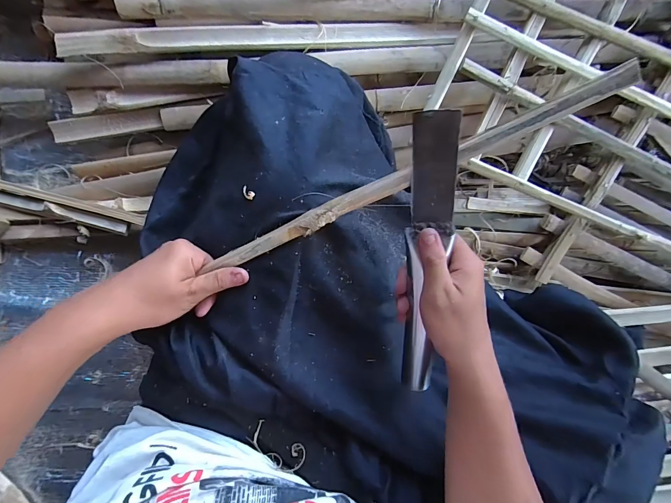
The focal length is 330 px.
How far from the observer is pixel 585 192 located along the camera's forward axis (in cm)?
45.7

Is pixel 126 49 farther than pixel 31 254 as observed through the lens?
No

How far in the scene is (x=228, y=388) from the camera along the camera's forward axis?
0.989ft

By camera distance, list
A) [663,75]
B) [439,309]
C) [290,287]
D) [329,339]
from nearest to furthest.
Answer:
[439,309]
[290,287]
[329,339]
[663,75]

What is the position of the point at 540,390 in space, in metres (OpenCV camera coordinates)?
(0.231, 0.157, 0.372)

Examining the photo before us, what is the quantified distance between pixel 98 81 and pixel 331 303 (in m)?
0.441

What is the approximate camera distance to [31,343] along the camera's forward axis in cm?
23.0

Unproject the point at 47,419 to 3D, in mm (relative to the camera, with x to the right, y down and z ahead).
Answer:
(-446, 260, 512)

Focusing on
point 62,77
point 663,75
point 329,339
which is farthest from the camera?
point 62,77

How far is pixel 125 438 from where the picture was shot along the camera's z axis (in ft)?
1.144

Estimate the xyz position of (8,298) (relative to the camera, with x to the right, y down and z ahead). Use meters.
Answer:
(-0.499, 0.071, 0.504)

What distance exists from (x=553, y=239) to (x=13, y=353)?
591mm

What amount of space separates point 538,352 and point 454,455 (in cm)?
18.1

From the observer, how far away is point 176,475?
27.5cm

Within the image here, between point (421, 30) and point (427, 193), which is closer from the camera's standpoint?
point (427, 193)

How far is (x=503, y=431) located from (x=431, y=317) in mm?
107

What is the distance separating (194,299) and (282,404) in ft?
0.421

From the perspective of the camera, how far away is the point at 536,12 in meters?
0.391

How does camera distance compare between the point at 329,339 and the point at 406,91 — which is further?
the point at 406,91

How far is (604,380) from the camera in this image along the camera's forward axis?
0.370 meters

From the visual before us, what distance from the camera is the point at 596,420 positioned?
1.137 ft

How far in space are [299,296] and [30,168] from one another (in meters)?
0.519

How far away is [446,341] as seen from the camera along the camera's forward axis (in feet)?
0.891
